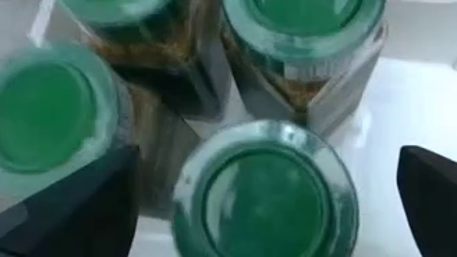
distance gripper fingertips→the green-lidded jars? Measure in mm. Approximately 9 mm.
